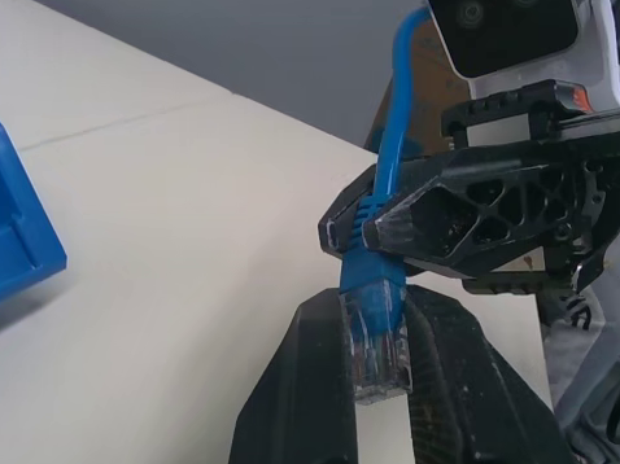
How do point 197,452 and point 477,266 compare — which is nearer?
point 477,266

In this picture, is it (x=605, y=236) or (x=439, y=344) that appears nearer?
(x=439, y=344)

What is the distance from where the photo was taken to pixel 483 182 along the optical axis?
11.7 cm

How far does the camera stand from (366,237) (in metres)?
0.100

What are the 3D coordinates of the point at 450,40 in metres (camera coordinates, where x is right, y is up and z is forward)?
(0.041, 0.055, 0.148)

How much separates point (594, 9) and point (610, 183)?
0.048m

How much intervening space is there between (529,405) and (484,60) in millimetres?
113

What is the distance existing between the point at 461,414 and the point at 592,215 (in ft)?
0.322

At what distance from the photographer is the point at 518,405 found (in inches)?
2.47

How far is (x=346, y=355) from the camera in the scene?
7.1 cm

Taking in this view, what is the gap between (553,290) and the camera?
0.494 feet

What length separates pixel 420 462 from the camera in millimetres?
72

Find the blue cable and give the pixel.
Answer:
(372, 324)

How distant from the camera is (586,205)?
0.133 m

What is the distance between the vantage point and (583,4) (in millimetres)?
136

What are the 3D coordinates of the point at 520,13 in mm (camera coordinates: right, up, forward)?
(57, 59, 138)

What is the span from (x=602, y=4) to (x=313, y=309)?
123 mm

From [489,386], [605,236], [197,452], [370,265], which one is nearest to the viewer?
[489,386]
